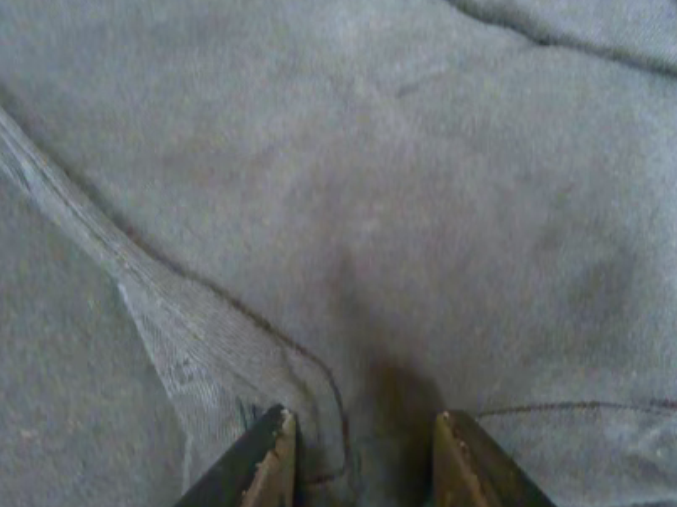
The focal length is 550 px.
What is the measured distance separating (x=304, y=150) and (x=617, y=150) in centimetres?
6.3

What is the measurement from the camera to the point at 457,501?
6.1cm

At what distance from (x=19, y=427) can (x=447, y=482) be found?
3.39 inches

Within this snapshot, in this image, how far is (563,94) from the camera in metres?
0.11

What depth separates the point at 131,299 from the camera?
10.9 cm

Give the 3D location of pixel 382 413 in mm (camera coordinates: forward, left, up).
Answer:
(103, -8, -30)

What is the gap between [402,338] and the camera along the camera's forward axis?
0.345 feet

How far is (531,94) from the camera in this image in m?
0.11

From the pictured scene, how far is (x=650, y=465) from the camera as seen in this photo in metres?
0.09

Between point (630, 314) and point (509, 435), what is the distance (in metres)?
0.03

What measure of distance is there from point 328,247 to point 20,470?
2.83 inches

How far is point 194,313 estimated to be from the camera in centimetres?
10.5

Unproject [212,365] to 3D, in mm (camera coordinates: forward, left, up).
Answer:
(105, 24, -21)

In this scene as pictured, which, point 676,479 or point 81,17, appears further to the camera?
point 81,17

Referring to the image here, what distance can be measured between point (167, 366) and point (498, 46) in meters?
0.10

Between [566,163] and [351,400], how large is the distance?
0.208ft

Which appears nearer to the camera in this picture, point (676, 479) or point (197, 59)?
point (676, 479)

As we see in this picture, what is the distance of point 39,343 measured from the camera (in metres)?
0.11

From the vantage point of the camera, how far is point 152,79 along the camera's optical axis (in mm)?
115

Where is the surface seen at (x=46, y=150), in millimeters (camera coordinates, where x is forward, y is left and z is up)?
(115, 60, 21)
